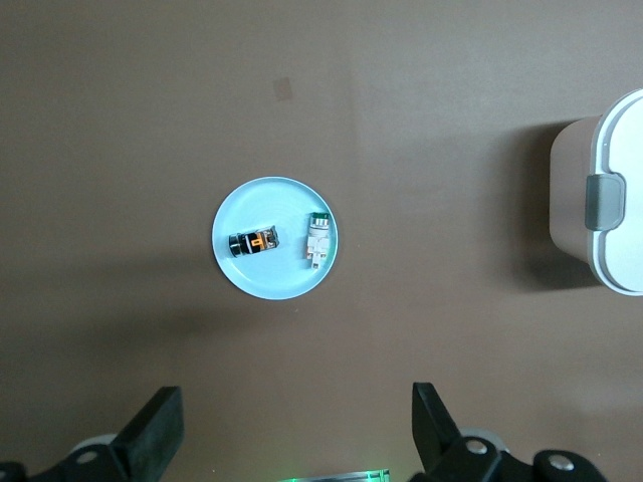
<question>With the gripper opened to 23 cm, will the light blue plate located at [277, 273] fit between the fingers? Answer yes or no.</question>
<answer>yes</answer>
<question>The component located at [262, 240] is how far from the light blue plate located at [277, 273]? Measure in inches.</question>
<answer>I get 2.6 in.</answer>
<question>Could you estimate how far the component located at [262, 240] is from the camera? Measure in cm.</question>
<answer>56.1 cm from the camera.</answer>
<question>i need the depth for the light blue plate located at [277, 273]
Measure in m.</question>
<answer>Maybe 0.599 m.</answer>
